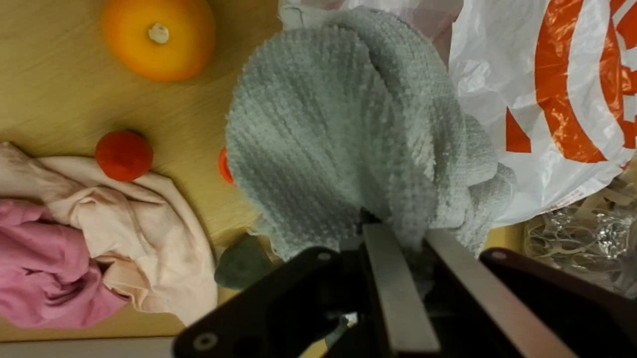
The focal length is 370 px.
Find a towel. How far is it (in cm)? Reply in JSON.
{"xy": [133, 217], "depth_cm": 34.4}
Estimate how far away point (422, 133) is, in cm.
13.6
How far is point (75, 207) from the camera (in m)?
0.333
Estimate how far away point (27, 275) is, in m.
0.337
